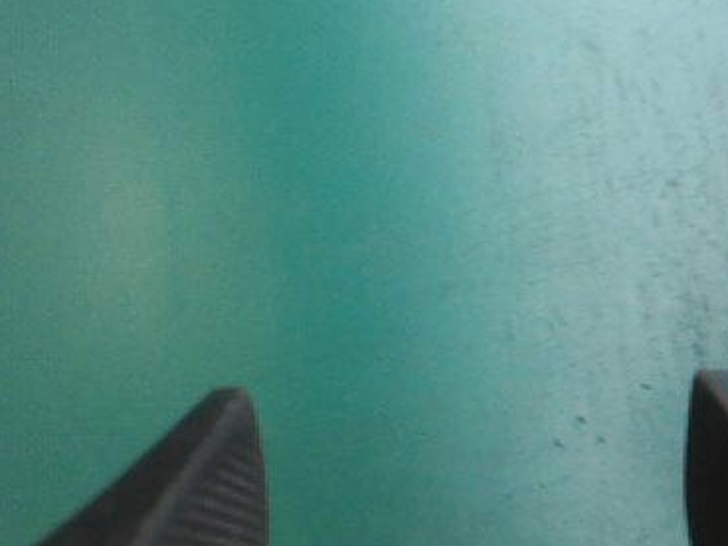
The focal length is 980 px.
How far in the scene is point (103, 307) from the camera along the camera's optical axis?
45.2cm

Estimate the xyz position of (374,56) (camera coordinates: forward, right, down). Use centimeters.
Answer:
(48.2, 0.5, -10.8)

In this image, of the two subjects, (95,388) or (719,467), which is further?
(95,388)

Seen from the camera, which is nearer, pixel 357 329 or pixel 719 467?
pixel 719 467

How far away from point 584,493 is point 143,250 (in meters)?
0.223

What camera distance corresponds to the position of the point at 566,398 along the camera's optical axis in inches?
15.56

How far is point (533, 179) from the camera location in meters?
0.438

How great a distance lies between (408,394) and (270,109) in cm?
16.1

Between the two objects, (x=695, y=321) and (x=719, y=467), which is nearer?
(x=719, y=467)

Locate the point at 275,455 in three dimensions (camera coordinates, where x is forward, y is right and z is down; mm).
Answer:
(409, -35, 74)

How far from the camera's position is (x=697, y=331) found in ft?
1.299

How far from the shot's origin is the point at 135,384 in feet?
1.423

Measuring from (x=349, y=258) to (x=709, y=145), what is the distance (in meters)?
0.171

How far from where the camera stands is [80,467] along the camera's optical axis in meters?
0.424

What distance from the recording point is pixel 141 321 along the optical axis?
1.459 feet

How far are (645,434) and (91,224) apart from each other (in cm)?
26.6

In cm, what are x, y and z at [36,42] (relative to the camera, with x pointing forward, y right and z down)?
(52.2, -16.9, -12.0)

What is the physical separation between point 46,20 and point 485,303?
0.932 feet

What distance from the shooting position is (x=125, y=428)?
42.6 cm

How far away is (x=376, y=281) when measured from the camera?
0.431 metres

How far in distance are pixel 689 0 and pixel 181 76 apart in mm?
257
